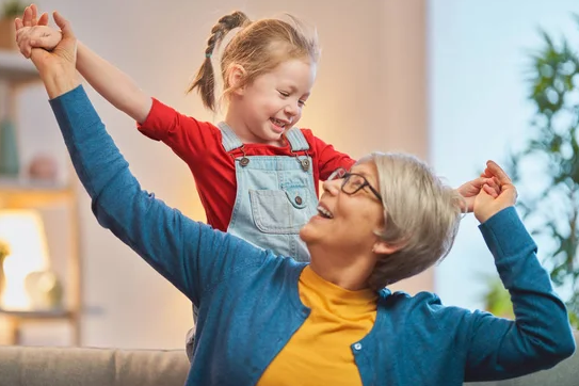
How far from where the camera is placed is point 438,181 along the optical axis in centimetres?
157

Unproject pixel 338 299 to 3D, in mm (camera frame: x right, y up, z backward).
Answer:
(80, -173, -1567)

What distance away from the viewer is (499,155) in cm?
435

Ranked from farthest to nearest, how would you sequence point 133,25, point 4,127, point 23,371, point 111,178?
point 133,25 → point 4,127 → point 23,371 → point 111,178

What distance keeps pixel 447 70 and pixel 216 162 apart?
2.62m

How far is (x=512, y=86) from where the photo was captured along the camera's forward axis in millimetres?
4410

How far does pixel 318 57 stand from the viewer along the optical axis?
6.66ft

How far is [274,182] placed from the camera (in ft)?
6.25

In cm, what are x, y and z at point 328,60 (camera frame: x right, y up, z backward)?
(20, 67, -485)

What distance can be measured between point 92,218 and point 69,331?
56cm

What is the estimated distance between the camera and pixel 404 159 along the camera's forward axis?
158 centimetres

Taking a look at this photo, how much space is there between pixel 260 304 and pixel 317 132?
11.0 ft

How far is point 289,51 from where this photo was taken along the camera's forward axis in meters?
1.95

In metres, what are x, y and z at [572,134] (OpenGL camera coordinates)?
(1.13, 0.23, -3.84)

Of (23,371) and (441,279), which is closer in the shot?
(23,371)

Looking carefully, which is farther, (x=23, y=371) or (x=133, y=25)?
(x=133, y=25)

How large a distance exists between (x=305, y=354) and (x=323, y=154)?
0.63m

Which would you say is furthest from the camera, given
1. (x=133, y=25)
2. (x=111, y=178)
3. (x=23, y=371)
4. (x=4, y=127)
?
(x=133, y=25)

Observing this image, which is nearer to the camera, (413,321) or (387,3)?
(413,321)

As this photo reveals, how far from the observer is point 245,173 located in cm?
188

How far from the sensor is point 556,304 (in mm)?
1489

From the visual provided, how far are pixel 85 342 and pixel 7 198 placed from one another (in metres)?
0.75

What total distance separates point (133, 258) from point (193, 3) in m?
1.39
